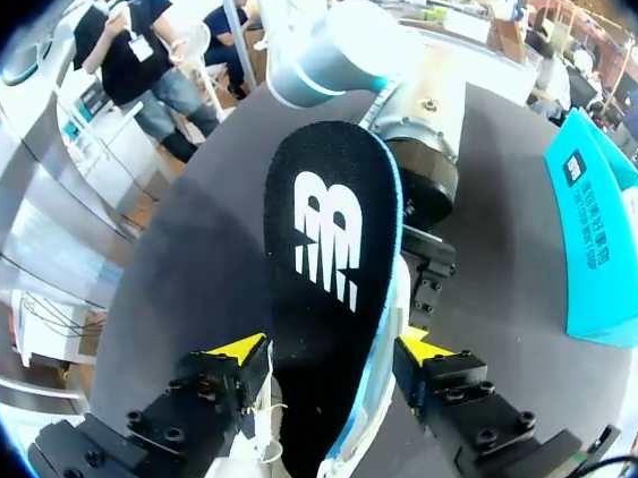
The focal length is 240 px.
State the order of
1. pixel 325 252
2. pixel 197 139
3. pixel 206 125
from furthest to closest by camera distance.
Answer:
pixel 197 139
pixel 206 125
pixel 325 252

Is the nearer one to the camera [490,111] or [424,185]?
[424,185]

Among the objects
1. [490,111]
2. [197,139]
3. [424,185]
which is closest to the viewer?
[424,185]

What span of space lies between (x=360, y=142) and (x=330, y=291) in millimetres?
64

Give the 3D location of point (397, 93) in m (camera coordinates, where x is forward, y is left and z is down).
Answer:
(0.201, -0.077, -0.150)

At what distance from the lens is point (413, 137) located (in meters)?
0.19

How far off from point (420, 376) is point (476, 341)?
0.609 ft

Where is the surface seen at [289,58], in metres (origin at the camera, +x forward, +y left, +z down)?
(0.217, 0.037, -0.210)

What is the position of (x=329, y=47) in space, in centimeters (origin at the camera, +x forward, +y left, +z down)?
(17.8, -0.7, -18.9)

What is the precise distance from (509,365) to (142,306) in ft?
1.52

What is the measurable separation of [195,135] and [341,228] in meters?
1.90

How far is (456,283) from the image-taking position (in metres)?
0.23

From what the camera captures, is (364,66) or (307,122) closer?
(364,66)

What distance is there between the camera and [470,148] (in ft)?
1.03

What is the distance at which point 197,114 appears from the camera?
38.82 inches

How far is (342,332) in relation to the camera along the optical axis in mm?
104

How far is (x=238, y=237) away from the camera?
28.0 centimetres

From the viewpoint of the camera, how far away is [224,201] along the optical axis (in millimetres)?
309

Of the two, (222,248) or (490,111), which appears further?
(490,111)

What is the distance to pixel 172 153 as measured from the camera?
1.09m

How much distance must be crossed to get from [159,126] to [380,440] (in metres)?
1.36

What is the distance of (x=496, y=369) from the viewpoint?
0.17 metres

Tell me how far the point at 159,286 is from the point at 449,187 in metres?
0.34
